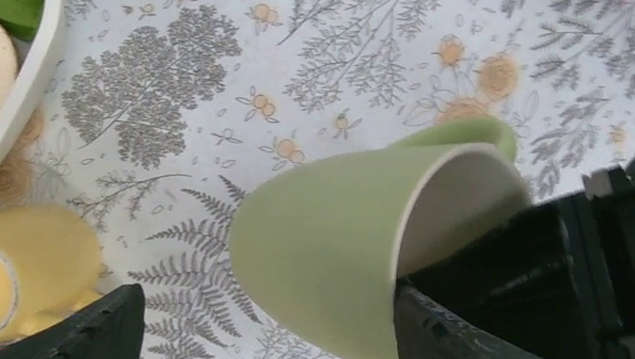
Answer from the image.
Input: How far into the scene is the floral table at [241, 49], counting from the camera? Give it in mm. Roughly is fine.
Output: 370
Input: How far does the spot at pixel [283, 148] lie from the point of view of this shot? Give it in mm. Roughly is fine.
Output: 375
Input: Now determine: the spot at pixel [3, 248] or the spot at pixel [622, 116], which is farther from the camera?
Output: spot at pixel [622, 116]
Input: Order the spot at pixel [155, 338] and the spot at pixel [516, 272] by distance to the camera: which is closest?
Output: spot at pixel [516, 272]
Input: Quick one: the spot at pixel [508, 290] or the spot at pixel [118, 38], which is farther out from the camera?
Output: spot at pixel [118, 38]
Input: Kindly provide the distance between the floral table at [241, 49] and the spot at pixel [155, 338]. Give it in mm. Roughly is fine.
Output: 214
